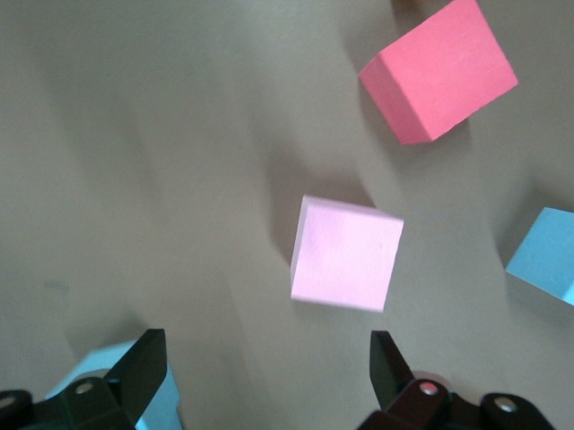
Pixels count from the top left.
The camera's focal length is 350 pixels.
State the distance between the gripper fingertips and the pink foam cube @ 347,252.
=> The gap is 7.9 centimeters.
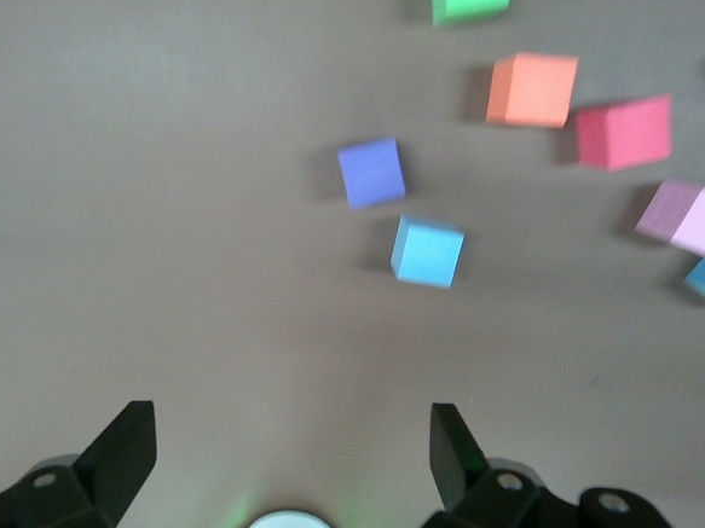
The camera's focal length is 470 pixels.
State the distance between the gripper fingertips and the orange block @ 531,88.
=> The gap is 43.1 centimeters.
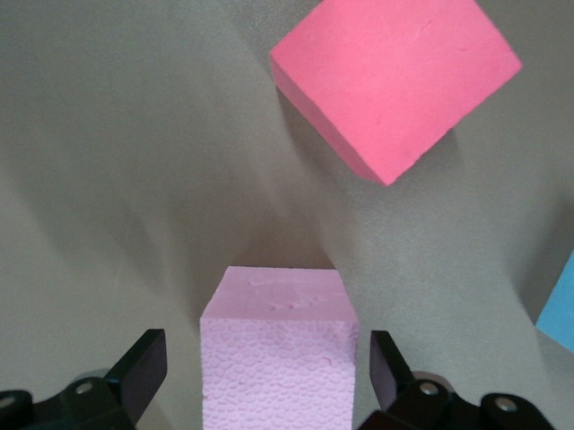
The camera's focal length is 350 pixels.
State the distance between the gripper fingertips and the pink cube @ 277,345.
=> The gap is 3.6 centimeters.
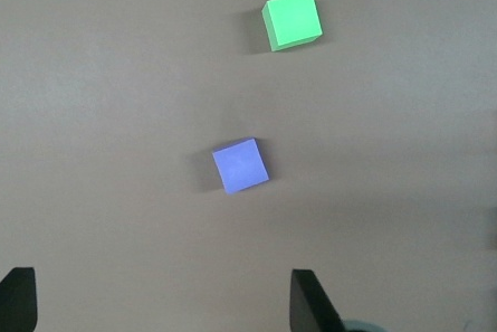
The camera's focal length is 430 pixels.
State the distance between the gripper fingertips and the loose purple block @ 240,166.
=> The gap is 42.5 centimeters.
